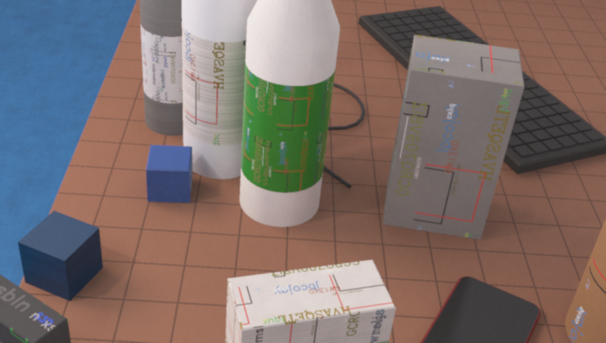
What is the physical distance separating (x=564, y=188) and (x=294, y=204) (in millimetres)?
293

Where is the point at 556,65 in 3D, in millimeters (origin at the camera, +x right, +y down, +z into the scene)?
(330, -138, 1028)

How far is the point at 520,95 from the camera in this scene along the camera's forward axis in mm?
641

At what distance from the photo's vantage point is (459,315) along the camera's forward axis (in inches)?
25.35

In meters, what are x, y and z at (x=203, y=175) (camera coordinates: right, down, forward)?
(-0.098, 0.004, 0.778)

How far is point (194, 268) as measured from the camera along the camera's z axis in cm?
67.4

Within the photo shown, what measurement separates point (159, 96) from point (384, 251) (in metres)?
0.28

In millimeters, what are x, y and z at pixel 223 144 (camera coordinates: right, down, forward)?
(-76, -26, 753)

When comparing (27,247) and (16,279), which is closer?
(27,247)

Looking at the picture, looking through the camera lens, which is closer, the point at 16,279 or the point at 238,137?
the point at 238,137

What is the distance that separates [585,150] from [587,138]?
0.02 meters

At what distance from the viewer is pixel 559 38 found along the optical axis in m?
1.09

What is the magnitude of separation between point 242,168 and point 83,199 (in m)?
0.15

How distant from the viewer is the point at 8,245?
5.724 ft

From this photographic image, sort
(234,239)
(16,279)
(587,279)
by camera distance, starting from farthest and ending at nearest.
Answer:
(16,279), (234,239), (587,279)

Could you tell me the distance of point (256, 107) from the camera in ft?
2.17

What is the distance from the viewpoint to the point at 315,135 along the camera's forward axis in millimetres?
678

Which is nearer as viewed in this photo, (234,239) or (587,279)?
(587,279)

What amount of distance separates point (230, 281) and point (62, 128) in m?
1.78

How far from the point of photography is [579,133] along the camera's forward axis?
0.87m

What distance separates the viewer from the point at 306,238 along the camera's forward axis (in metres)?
0.72

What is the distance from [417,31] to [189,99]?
0.41 metres

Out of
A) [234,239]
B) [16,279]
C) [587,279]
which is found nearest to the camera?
[587,279]
